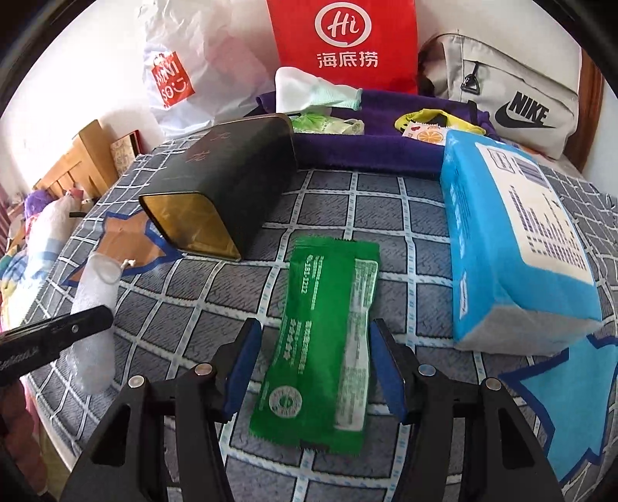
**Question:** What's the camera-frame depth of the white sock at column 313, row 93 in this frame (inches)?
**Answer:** 9.0 inches

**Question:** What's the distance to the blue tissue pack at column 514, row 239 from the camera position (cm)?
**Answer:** 7.7 centimetres

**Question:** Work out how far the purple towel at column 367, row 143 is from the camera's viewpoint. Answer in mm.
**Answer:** 183 millimetres

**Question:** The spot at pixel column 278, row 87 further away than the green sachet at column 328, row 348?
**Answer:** Yes

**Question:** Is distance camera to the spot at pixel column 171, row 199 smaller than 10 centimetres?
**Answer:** No

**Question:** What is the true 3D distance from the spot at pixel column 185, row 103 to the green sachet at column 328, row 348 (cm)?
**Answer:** 41.5 centimetres

